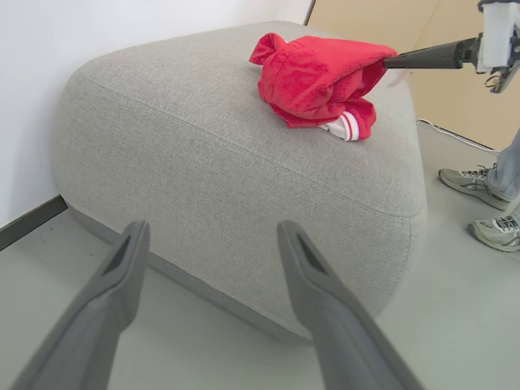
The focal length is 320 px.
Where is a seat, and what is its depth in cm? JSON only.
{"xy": [226, 155], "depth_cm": 38.9}
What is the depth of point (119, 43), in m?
0.57
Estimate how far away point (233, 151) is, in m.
0.39
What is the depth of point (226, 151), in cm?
38.9
